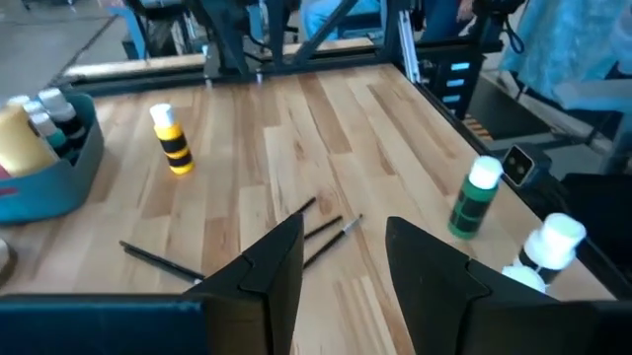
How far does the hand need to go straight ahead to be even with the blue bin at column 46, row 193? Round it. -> 10 inches
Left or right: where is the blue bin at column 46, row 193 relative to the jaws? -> left
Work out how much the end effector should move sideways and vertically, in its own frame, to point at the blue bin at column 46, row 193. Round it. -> 13 inches left / 4 inches down
